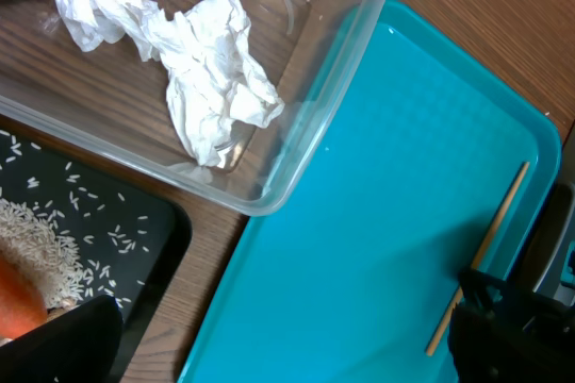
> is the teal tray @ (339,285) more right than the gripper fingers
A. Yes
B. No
A
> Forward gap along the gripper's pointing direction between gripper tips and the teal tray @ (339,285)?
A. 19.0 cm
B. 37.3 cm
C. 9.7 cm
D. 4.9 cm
A
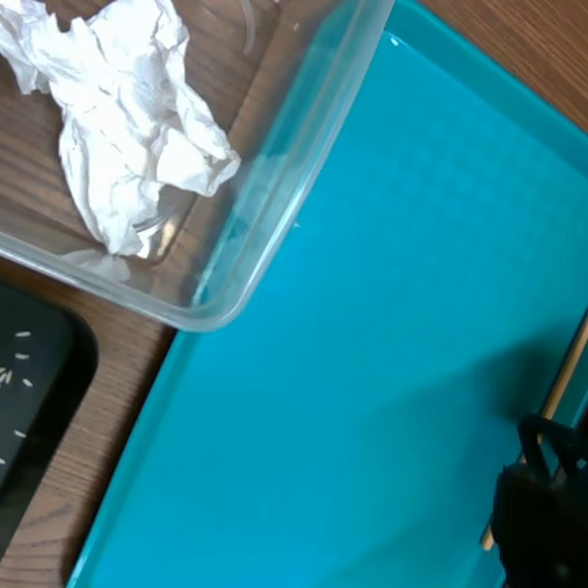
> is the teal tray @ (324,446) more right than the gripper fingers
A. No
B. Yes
B
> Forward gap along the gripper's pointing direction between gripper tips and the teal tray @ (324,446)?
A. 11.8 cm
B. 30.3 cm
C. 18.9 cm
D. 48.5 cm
C
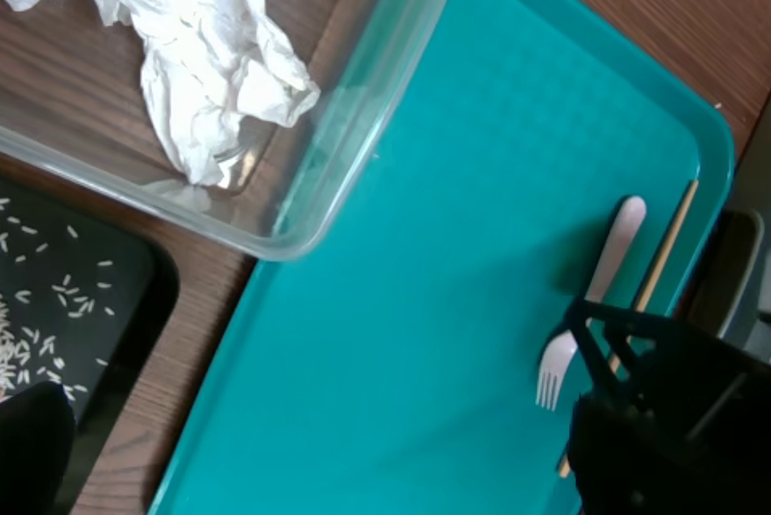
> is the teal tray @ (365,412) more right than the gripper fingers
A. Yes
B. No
A
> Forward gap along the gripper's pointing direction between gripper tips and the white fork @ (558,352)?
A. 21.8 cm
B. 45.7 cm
A
